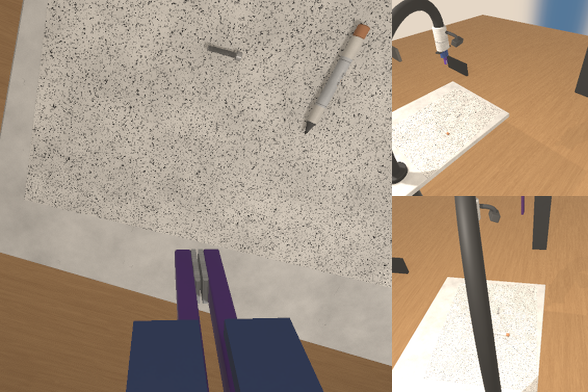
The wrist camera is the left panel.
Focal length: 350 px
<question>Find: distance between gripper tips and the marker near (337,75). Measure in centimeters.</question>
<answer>It measures 32.8 centimeters.</answer>
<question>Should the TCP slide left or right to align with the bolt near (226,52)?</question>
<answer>Right.</answer>
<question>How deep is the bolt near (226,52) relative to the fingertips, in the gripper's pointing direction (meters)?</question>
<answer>Around 0.284 meters to go.</answer>
